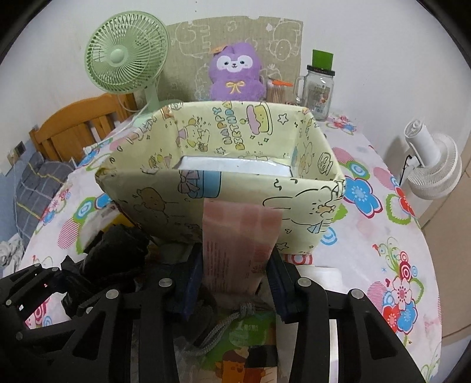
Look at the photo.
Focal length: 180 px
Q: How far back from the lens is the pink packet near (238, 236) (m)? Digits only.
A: 0.096
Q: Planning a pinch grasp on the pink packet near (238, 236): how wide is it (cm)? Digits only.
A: 3.9
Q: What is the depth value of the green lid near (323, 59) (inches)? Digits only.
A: 11.1
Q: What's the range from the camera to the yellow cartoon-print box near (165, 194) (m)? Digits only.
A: 0.118
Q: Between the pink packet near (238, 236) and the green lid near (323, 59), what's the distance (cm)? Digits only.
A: 44.2
